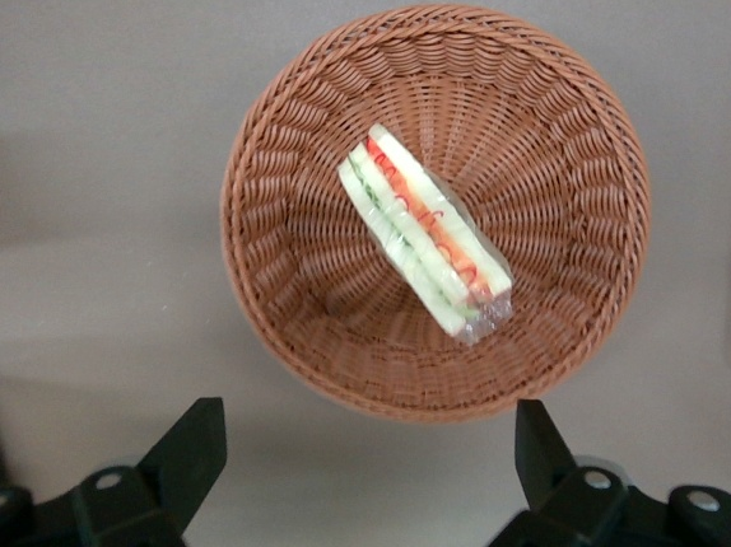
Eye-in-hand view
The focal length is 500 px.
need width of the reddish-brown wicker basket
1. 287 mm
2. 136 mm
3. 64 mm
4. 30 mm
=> 1
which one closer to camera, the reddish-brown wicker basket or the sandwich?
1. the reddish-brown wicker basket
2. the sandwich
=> 2
